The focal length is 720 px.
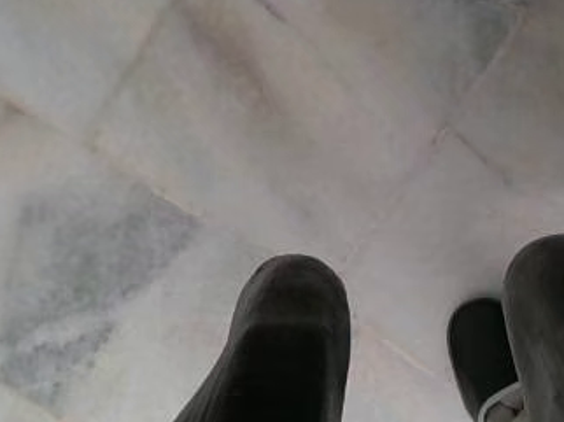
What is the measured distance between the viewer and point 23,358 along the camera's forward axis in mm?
733

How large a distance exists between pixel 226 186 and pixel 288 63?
0.13m

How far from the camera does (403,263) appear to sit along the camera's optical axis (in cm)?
63.7

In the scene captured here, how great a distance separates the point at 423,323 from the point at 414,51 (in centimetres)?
24.7

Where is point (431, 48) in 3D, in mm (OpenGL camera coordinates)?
(135, 147, -632)

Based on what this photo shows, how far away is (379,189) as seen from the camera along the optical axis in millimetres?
643

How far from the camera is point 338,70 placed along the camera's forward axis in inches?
25.73

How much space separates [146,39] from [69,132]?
0.12 metres

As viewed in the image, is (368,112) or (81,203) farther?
(81,203)

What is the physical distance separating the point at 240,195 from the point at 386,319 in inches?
7.05

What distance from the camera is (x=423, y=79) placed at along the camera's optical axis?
2.081 feet

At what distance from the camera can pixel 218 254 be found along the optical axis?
2.234ft

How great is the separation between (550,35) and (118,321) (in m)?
0.48

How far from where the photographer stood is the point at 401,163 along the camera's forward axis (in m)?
0.64

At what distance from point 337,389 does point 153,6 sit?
0.67 meters

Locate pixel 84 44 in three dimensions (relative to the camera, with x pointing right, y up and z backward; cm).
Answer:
(-18.6, 15.8, -71.6)

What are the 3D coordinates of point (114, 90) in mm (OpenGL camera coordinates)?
(-157, 114, -708)

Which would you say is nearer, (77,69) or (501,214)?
(501,214)

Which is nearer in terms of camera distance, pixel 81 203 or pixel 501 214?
pixel 501 214

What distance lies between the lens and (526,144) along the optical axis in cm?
61.1

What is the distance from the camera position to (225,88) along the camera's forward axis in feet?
2.23
